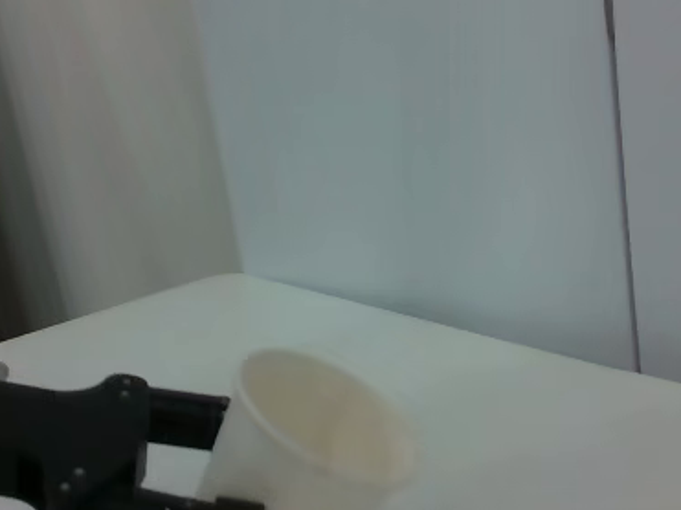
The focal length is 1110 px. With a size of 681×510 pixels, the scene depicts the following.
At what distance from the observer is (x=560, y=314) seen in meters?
0.65

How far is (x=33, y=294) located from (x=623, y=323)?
4.148 ft

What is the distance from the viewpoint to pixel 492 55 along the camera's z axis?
627 millimetres

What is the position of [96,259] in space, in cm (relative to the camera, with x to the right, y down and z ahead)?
(-32.5, 0.6, 147.5)

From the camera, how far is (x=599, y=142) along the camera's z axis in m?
0.58

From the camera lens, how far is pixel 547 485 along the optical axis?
0.50m

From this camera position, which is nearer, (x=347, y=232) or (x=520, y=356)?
(x=520, y=356)

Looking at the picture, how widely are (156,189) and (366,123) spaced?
585 mm

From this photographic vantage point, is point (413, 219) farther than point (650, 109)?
Yes

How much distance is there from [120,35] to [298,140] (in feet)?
1.67

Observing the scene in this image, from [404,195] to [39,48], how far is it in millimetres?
838

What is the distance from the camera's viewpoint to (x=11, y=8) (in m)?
1.44

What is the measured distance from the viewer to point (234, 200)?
0.91 meters

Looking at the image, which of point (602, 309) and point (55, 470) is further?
point (602, 309)

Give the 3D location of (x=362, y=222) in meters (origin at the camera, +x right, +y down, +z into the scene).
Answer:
(0.015, -0.022, 0.772)

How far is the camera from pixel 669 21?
53.0 cm

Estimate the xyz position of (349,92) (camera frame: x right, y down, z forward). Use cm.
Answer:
(0.6, -10.7, 73.9)

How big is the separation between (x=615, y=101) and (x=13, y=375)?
44.6 centimetres

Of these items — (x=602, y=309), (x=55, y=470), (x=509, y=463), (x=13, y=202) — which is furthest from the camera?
(x=13, y=202)

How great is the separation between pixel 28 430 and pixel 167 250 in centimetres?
91.5

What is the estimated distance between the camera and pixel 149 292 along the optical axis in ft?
4.54

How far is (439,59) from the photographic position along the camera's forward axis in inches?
26.08

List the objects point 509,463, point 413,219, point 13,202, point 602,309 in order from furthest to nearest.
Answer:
point 13,202
point 413,219
point 602,309
point 509,463
